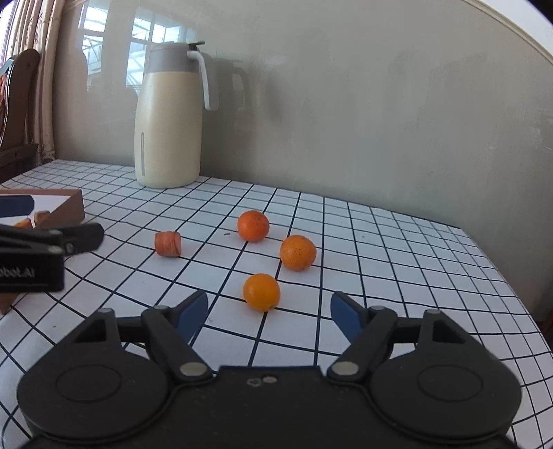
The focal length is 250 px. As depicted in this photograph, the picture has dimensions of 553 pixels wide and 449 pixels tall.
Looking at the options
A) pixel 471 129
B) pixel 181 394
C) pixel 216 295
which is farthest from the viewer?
pixel 471 129

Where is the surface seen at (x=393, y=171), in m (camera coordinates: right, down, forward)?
(0.256, -0.132, 0.484)

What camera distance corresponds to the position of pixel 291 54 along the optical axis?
0.422 meters

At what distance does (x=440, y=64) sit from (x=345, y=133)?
276 millimetres

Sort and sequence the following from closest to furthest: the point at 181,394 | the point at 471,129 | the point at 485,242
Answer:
the point at 181,394, the point at 471,129, the point at 485,242

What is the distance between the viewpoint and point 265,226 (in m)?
0.315

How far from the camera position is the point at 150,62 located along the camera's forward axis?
0.355m

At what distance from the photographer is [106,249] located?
0.880ft

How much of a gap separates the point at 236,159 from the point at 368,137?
0.929 ft

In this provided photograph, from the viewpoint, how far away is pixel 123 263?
25.2cm

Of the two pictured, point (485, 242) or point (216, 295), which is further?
point (485, 242)

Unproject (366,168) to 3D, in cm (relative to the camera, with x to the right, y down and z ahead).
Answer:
(19.9, -13.6, 49.5)

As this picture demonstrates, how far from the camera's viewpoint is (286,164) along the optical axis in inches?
20.71

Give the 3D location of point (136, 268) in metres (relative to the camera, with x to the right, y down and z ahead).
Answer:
(-0.143, 0.036, 0.248)

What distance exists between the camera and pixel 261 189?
0.500 metres

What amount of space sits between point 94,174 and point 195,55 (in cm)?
35.4

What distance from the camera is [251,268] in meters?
0.277

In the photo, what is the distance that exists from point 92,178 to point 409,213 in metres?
0.714

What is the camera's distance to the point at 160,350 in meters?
0.064

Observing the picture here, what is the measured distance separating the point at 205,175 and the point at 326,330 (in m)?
0.465

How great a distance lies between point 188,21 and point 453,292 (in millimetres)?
713

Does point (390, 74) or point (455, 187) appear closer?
point (390, 74)

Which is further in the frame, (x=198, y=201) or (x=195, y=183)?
(x=195, y=183)
